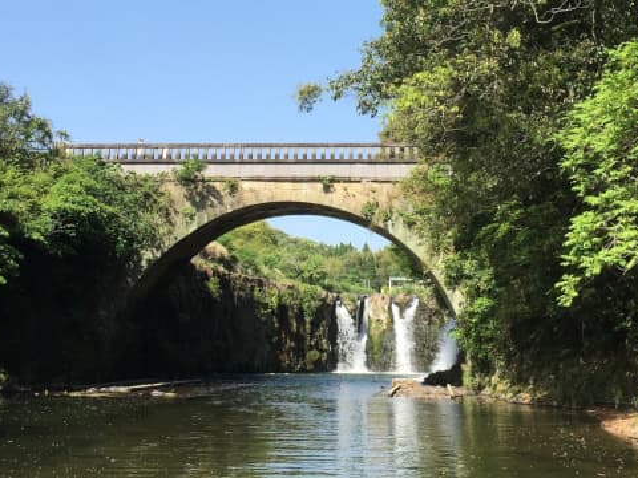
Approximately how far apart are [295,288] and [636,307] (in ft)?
123

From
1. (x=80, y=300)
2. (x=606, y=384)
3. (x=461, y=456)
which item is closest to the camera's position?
(x=461, y=456)

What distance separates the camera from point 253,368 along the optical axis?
152 ft

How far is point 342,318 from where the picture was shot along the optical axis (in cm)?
5172

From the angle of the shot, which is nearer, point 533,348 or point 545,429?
point 545,429

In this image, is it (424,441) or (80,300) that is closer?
(424,441)

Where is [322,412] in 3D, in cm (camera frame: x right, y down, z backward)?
(8, 415, -1810)

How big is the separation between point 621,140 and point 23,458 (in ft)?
28.8

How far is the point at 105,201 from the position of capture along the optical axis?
26.6 metres

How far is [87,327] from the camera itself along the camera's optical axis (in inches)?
1089

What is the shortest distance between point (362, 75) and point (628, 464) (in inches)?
406

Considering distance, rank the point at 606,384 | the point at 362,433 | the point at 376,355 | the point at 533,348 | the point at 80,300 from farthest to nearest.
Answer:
the point at 376,355 → the point at 80,300 → the point at 533,348 → the point at 606,384 → the point at 362,433

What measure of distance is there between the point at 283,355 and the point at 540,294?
34.7 metres

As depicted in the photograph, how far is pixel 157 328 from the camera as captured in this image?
35602 mm

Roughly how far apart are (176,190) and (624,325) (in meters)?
18.0

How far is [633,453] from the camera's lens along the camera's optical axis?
10712 millimetres

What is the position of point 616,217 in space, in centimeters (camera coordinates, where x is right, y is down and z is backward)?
(392, -29, -1006)

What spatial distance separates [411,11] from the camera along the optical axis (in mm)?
15000

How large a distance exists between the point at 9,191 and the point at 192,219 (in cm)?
758

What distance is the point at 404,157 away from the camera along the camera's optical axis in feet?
89.7

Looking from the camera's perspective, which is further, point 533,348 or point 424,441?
point 533,348

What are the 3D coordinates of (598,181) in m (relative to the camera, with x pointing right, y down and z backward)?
(3.82, -0.79, -10.38)

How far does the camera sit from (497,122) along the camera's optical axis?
14.0 m
